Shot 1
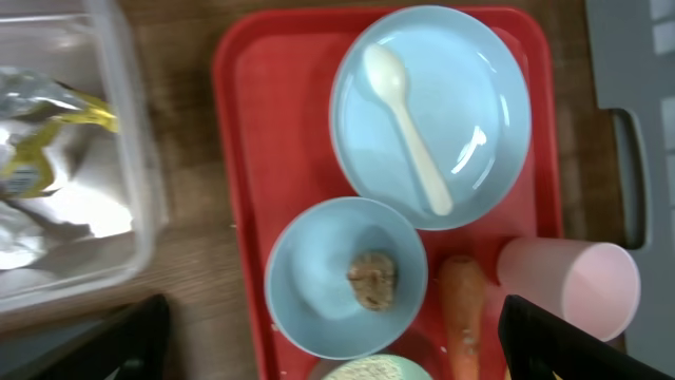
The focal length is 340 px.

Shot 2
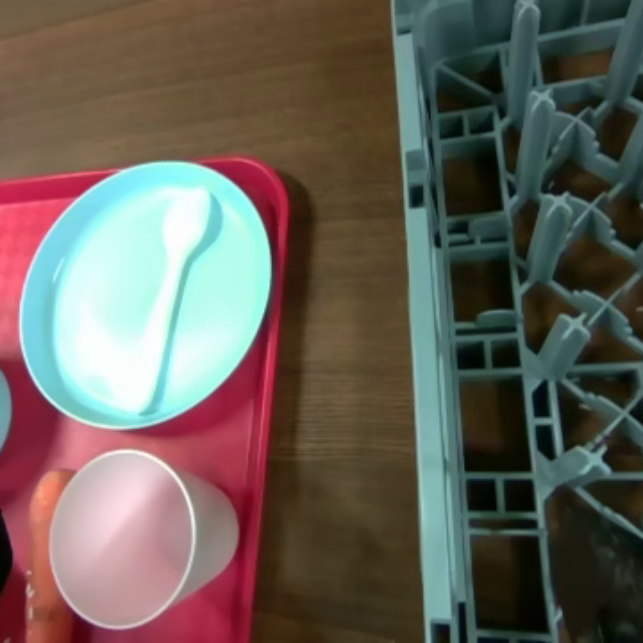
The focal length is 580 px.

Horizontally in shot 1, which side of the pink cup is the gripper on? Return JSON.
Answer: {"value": "left"}
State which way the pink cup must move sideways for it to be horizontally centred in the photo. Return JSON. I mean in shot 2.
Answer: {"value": "right"}
